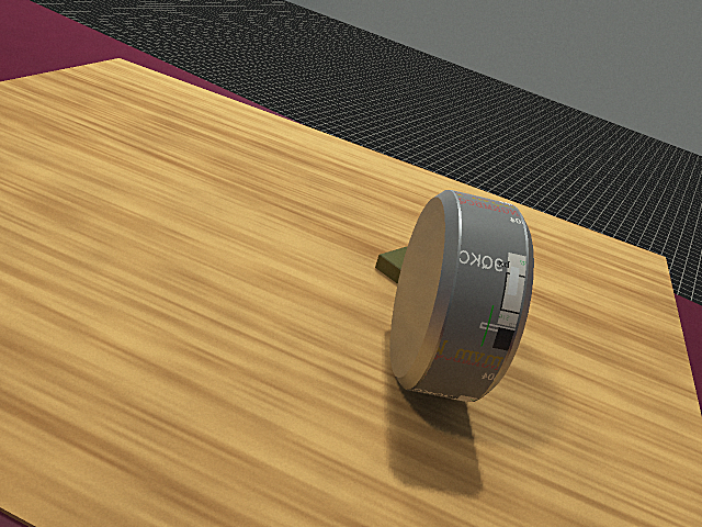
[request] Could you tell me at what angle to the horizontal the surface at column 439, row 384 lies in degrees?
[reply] 64 degrees.
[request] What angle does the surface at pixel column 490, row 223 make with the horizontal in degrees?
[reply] 16 degrees.
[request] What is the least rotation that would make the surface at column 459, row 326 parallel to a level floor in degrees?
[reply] 76 degrees.
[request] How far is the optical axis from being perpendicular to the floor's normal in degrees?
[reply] 29 degrees.
